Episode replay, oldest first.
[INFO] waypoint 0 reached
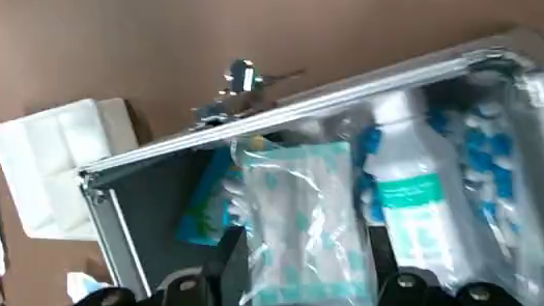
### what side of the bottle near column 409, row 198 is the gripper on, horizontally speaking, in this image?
Left

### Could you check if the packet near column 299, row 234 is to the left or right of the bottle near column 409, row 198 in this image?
Left

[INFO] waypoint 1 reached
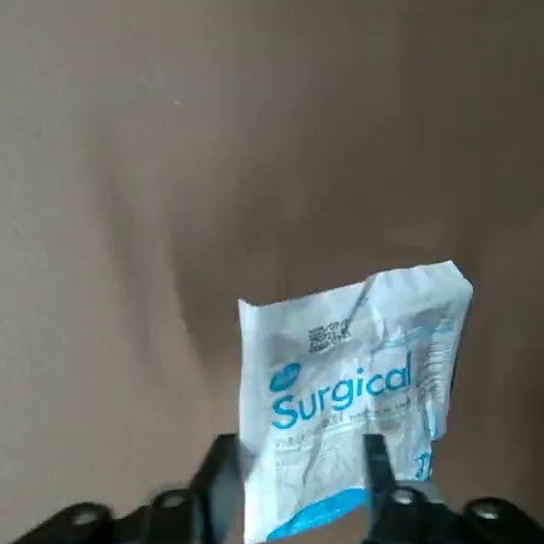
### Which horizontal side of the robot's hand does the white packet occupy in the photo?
Right

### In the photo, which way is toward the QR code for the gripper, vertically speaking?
Up

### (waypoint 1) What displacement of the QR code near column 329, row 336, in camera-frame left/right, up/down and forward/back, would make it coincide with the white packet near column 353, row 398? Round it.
Right: 0.01 m, down: 0.02 m and forward: 0.01 m

